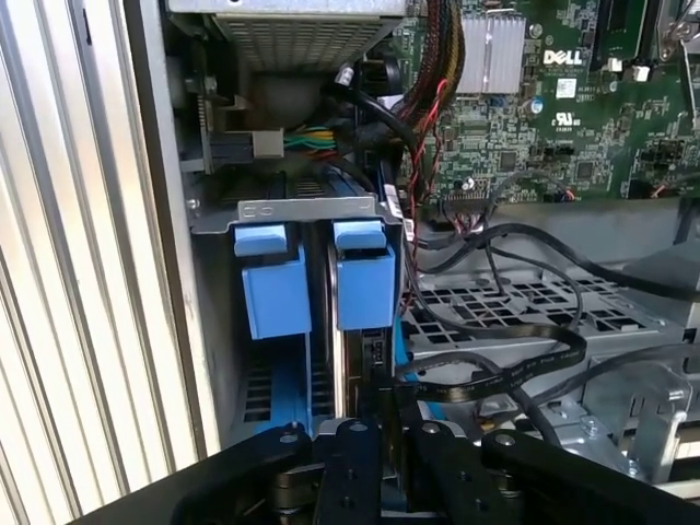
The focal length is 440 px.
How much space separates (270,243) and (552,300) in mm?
229

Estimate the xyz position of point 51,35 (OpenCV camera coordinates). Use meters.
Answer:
(-0.168, -0.131, 0.241)

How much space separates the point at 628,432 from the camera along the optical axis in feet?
0.743

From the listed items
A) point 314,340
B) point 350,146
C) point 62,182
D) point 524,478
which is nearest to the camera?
point 524,478

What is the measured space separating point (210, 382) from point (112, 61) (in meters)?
0.212

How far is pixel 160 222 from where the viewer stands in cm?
12.8

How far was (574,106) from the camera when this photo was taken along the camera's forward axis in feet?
0.933

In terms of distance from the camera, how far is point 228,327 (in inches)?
7.71

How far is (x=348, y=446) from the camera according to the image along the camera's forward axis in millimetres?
100

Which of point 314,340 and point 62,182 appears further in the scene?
point 62,182

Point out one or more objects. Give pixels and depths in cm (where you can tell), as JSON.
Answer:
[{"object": "black disk wire", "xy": [492, 373]}, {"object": "blue-framed disk", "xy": [363, 287], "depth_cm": 15.1}]

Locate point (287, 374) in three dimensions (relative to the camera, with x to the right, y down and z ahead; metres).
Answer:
(-0.036, 0.061, 0.249)

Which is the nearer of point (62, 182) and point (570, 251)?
point (62, 182)

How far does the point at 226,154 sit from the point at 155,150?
0.102 feet

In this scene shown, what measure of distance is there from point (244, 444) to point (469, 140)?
241 mm

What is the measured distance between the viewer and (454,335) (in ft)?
0.823

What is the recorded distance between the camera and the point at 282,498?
0.099m

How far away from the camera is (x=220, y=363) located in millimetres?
176
